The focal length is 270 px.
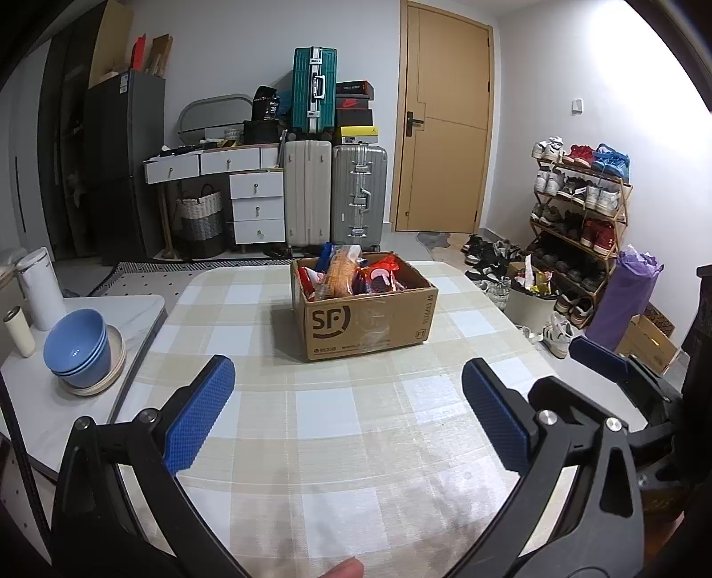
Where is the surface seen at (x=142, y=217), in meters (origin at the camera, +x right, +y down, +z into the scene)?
(-1.690, -0.604, 1.665)

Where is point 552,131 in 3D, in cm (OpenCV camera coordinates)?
(200.3, -162.8, 188.0)

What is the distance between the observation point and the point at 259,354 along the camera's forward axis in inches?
19.50

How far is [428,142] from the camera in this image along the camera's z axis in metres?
2.605

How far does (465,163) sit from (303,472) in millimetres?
3327

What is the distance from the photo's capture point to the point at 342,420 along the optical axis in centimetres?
38.0

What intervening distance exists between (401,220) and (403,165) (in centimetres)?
62.8

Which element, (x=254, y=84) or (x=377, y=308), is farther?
(x=254, y=84)

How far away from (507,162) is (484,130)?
1.545ft

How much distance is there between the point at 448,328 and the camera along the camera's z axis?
61.4 centimetres

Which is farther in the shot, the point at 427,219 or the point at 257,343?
the point at 427,219

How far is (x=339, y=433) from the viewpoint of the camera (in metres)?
0.358

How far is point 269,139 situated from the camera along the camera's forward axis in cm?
188.0

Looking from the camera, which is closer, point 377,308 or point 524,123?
point 377,308

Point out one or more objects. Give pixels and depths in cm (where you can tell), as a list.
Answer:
- white kettle [42,287]
- shoe rack [579,209]
- cup [20,331]
- brown cardboard box [370,320]: 46.6 cm
- checked tablecloth [329,427]: 36.6 cm
- bin [532,303]: 134.3 cm

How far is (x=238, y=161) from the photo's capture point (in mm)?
1849

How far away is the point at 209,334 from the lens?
1.716 feet

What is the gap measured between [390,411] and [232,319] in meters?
0.398
